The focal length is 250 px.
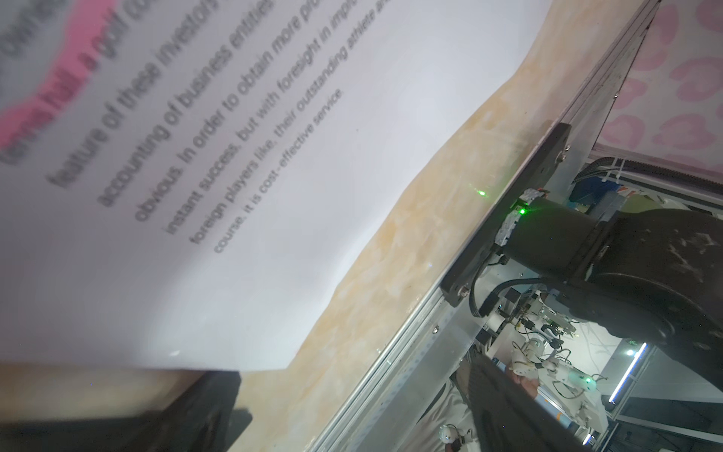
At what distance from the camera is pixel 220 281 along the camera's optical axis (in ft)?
0.247

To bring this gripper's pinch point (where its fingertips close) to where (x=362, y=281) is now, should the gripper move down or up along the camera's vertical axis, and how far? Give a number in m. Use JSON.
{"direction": "up", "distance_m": 0.023}

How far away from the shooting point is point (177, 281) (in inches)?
2.63

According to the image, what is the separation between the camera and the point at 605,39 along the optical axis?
22.3cm

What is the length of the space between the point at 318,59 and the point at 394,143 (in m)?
0.043

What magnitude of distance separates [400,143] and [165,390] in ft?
0.374

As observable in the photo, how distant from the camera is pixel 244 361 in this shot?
10.0 cm

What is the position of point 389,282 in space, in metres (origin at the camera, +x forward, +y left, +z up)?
(0.158, -0.023, -0.033)

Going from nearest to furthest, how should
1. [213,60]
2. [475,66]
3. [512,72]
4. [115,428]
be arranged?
[213,60]
[115,428]
[475,66]
[512,72]

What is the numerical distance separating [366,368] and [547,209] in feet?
0.665

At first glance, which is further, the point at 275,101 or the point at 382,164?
the point at 382,164

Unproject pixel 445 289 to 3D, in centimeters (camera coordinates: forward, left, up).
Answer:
(23.0, -8.5, -5.4)

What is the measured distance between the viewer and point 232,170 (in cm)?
6.3

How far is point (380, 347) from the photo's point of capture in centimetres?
20.4

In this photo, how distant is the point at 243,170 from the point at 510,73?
14.4 centimetres

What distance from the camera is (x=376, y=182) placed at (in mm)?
101

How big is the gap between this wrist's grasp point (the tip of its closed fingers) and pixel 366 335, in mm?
82

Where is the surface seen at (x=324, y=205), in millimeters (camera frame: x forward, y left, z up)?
(89, 10, 7)

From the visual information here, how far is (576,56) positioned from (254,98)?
0.252 m

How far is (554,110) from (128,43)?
11.17 inches

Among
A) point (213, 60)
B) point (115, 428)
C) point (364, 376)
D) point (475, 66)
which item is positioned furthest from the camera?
point (364, 376)

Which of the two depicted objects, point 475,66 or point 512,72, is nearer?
point 475,66

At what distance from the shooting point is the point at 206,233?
6.6 cm

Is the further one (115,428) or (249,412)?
(249,412)

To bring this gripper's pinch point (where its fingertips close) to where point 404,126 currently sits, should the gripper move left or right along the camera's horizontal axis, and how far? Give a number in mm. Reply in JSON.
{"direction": "right", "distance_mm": 20}

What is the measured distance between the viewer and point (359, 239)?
113 mm

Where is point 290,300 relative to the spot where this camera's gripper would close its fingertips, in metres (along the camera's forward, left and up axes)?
(0.007, 0.024, 0.023)
